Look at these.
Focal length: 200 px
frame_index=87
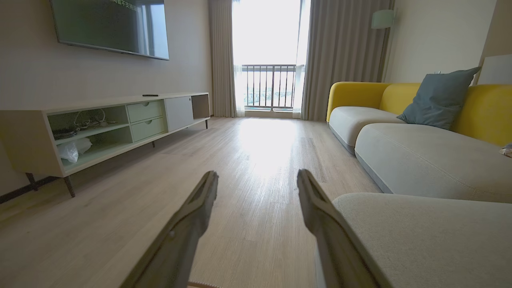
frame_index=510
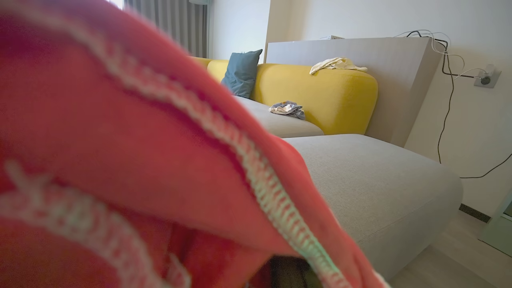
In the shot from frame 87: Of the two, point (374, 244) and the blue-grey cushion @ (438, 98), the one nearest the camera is point (374, 244).
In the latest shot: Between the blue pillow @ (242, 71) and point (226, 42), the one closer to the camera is the blue pillow @ (242, 71).
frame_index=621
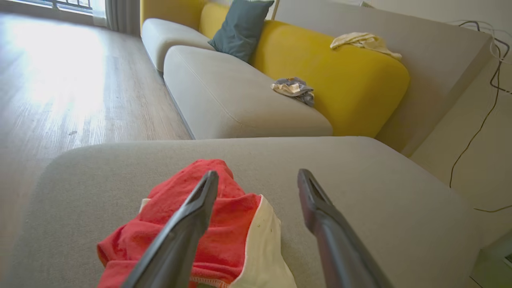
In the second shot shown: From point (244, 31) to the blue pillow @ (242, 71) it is 1.1 meters.
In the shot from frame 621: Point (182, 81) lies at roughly 1.0 meters from the camera.
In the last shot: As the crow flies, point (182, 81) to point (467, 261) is 1.2 meters.
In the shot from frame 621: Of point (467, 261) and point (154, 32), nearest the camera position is point (467, 261).
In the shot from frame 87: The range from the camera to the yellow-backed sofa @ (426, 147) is 0.9 meters.
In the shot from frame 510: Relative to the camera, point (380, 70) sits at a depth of 1.2 meters.
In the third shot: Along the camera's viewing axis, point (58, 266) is 0.2 meters out.
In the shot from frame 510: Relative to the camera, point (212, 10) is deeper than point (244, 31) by 0.7 meters.
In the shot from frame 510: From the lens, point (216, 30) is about 3.1 meters away.
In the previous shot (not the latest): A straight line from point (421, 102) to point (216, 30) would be 3.0 meters long.
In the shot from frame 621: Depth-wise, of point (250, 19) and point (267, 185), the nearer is point (267, 185).
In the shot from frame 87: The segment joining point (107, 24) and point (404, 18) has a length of 3.4 meters.
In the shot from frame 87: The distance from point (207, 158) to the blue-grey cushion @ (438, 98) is 1.7 meters.
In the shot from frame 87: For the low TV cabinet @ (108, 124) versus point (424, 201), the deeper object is the low TV cabinet @ (108, 124).
